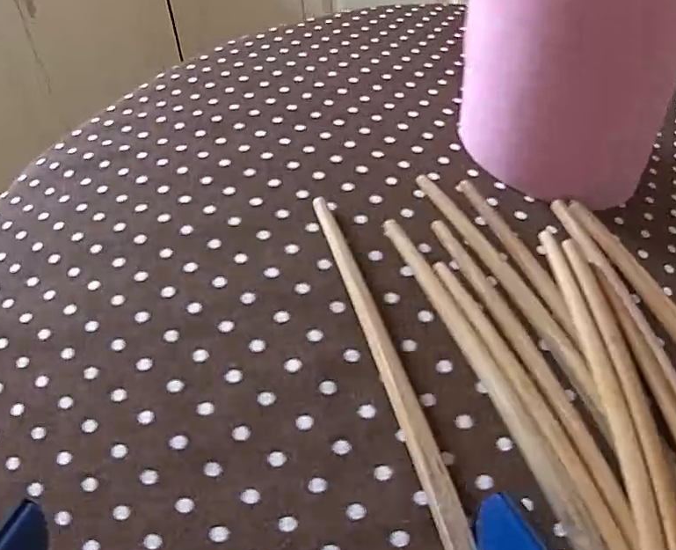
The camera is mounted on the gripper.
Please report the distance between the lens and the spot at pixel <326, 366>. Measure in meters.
0.150 meters.

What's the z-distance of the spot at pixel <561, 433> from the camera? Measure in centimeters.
13.4 centimeters.

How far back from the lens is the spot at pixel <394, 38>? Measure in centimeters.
29.0 centimeters.

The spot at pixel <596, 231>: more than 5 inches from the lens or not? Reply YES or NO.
YES.

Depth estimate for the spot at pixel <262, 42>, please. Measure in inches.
11.3 inches.

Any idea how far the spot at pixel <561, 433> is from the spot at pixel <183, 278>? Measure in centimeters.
12.4 centimeters.

